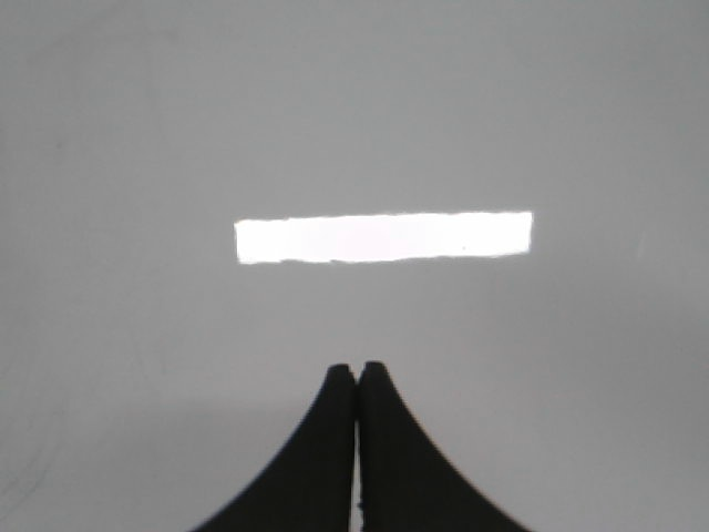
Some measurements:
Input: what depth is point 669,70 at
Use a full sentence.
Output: Relative to the camera, point 669,70 sits at a depth of 28.0 cm.
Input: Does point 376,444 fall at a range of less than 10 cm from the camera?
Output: Yep.
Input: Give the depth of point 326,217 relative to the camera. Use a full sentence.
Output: Looking through the camera, point 326,217 is about 24.4 cm away.
